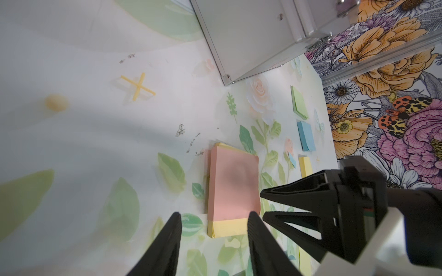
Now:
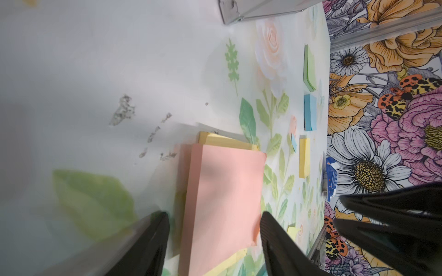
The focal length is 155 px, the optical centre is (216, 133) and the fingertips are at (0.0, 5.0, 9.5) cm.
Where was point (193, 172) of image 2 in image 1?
[212, 162]
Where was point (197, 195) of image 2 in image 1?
[215, 174]
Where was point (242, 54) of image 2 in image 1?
[237, 100]
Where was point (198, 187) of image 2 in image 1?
[215, 169]
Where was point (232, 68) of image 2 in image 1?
[231, 108]
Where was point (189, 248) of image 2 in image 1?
[213, 206]
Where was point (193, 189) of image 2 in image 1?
[213, 172]
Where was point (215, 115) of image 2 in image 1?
[223, 134]
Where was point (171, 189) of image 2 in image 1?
[201, 172]
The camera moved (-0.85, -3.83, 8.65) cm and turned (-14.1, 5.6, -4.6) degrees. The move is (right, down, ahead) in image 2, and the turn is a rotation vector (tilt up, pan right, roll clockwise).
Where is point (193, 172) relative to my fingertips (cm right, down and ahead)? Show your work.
In image 1: (212, 162)
Lens distortion: small
Corrected for the turn = (212, 162) rotated by (14.1, -5.6, 4.6) degrees = (196, 123)
Disparity in y = 123 - 172 = -49 px
Pixels from centre = 123 - 133 = -10 px
Depth = (focal length * move down - pixels from centre * move ahead) / disparity = (155 * (-3.83) - (-10) * 8.65) / (-49) = (-593.65 - (-86.5)) / (-49) = -507.15 / (-49) = 10.3 cm
Right of the camera ~ -1.5 cm
Down from the camera ~ 2.4 cm
Offset = (right, down, depth) - fingertips = (-1.5, 2.4, 10.3) - (0.0, 5.0, 9.5) = (-1.5, -2.6, 0.8) cm
Between the fingers? no
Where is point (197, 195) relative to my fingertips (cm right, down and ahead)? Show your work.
In image 1: (215, 174)
Lens distortion: small
Corrected for the turn = (215, 174) rotated by (14.1, -5.6, 4.6) degrees = (198, 134)
Disparity in y = 134 - 195 = -61 px
Pixels from centre = 134 - 133 = 1 px
Depth = (focal length * move down - pixels from centre * move ahead) / disparity = (155 * (-3.83) - 1 * 8.65) / (-61) = (-593.65 - 8.65) / (-61) = -602.3 / (-61) = 9.9 cm
Right of the camera ~ -1.2 cm
Down from the camera ~ 3.7 cm
Offset = (right, down, depth) - fingertips = (-1.2, 3.7, 9.9) - (0.0, 5.0, 9.5) = (-1.2, -1.3, 0.4) cm
Between the fingers? maybe
